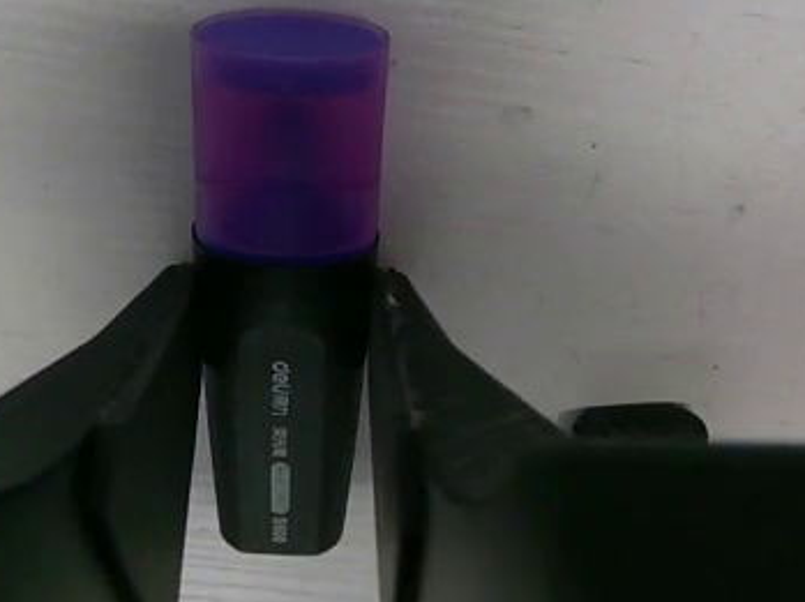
What's the grasp width for the purple cap? ~26 millimeters
